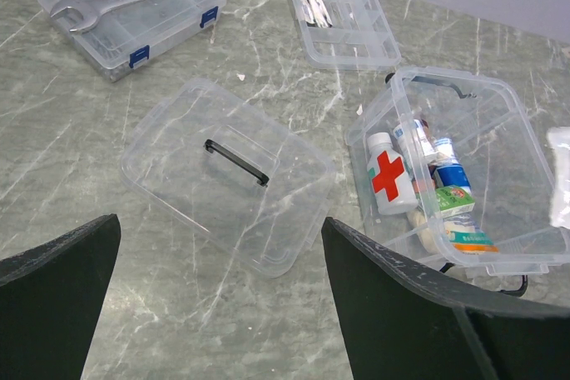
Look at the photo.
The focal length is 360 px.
To separate the spanner from the lid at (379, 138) by inserting the gripper between them, on which side of the spanner does it enter in the image, left or right? Return JSON. Answer: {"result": "right"}
After rotating the photo 90 degrees counterclockwise, is the red cross lower or higher than the spanner? Return JSON. Answer: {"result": "higher"}
If the camera panned right, would the white bottle at (395, 198)'s distance from the centre of the view grow? Return JSON. Answer: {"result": "no"}
To move the lid away from the middle of the image, do I slide it left or right? Return JSON. Answer: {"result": "right"}
Someone who gets it wrong says the white bottle at (395, 198) is on which side of the gripper in the camera view, right or left? Return JSON. Answer: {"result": "left"}
